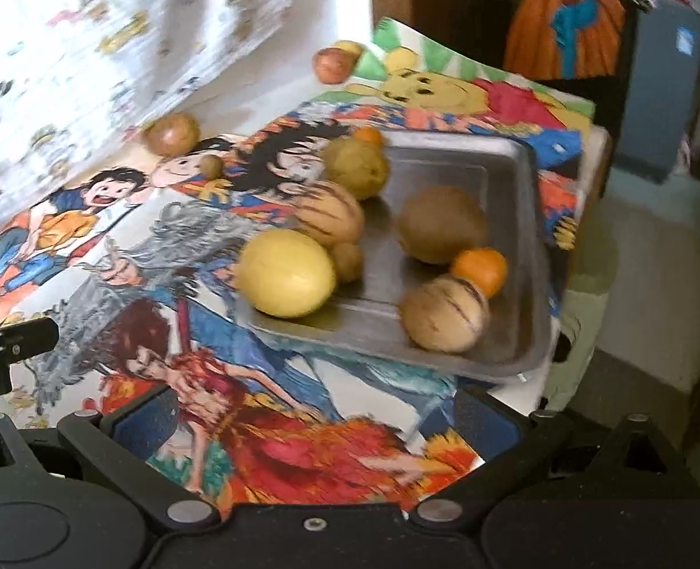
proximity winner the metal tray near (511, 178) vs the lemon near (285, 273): the lemon
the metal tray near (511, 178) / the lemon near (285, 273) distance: 0.252 meters
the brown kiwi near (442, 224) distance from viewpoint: 0.286 meters
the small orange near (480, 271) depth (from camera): 0.261 meters
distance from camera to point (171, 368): 0.246 meters
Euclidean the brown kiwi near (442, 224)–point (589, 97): 1.188 meters
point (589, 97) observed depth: 1.089 meters
